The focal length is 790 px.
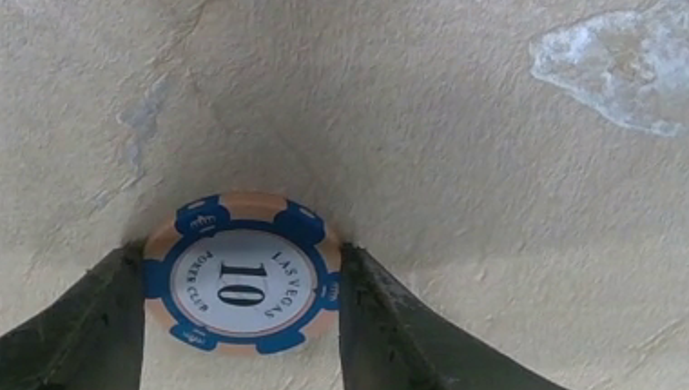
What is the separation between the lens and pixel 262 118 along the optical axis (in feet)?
0.433

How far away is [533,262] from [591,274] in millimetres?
13

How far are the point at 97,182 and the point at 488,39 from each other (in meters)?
0.071

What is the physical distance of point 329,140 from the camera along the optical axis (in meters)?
0.136

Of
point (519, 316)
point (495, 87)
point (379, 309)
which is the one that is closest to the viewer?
point (379, 309)

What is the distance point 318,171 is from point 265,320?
0.033 meters

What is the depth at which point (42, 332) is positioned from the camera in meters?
0.095

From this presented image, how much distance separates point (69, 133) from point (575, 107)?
0.282 ft

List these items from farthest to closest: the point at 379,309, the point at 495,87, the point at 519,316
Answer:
the point at 519,316, the point at 495,87, the point at 379,309

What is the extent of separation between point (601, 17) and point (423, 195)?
0.042 metres

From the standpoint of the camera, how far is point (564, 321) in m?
0.169

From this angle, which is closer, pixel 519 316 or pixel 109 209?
pixel 109 209

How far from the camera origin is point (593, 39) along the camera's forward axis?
13.0cm

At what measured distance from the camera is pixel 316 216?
14.5cm

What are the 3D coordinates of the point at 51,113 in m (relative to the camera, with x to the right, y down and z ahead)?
(-0.049, -0.014, 0.127)

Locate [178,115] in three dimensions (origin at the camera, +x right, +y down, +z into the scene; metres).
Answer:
(-0.028, -0.013, 0.130)

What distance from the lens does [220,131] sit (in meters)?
0.132

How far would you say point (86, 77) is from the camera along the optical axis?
123 millimetres

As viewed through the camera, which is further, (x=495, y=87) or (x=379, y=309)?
(x=495, y=87)

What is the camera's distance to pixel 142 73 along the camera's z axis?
12.4cm

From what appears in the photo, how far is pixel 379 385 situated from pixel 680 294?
0.093 m

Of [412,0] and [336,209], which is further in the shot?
[336,209]

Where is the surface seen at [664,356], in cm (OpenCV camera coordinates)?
(6.7, 3.4, 17.9)
